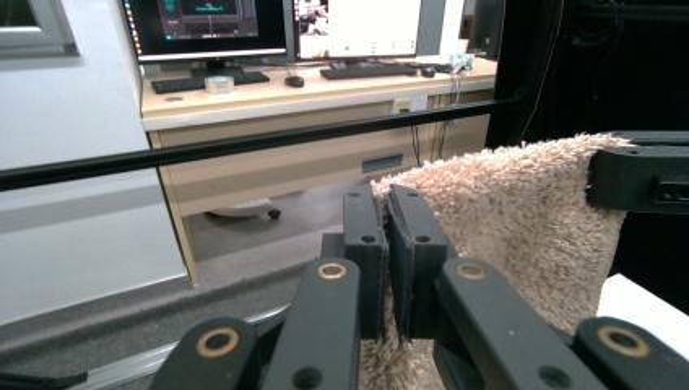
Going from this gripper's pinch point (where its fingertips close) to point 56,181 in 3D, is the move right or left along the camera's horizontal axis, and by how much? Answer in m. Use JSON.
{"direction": "left", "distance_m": 0.679}

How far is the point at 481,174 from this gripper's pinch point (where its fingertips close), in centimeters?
4.9

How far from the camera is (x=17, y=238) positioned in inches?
42.94

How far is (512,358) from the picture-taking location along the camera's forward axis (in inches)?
1.88

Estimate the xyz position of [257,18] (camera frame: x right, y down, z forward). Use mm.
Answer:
(-370, -747, 1483)

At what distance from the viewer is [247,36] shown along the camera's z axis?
1497mm

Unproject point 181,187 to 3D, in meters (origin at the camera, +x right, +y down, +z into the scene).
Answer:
(-0.598, -0.028, 1.283)

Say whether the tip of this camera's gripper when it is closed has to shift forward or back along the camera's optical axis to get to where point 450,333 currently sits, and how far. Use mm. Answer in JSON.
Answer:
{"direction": "back", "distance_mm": 44}

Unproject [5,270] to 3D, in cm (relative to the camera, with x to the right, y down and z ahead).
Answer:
(-108.2, 24.0, 111.8)

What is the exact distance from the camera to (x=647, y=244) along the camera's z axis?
119.4 cm

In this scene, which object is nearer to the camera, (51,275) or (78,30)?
(78,30)

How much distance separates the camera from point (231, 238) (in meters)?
1.741

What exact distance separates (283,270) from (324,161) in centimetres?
50.7

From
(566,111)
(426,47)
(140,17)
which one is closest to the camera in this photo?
(140,17)

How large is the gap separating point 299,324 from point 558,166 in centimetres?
13.4

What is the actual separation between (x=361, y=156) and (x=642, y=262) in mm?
1109

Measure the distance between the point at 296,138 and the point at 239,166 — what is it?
0.428 m

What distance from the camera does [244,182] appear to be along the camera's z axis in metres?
1.385

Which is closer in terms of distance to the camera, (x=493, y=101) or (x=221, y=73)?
(x=493, y=101)

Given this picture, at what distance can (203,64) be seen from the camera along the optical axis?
5.160 feet

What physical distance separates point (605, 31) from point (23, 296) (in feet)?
7.217

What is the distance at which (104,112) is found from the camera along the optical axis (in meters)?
1.036

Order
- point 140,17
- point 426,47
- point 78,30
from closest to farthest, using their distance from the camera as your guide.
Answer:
point 78,30, point 140,17, point 426,47

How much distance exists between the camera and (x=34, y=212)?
1.080 meters

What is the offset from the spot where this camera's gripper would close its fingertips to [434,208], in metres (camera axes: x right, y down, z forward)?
(0.022, -0.003, 0.011)

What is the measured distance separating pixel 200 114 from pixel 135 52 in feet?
1.605

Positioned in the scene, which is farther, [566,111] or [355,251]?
[566,111]
